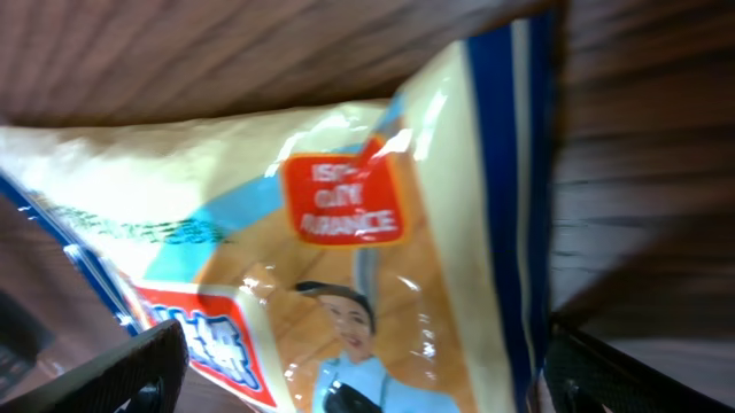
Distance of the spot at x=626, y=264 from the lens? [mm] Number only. 76
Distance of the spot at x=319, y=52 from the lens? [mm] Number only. 79
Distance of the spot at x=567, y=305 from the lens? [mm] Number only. 88
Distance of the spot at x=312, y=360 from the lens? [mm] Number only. 97
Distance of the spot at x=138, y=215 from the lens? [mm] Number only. 106
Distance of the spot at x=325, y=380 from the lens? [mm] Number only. 98
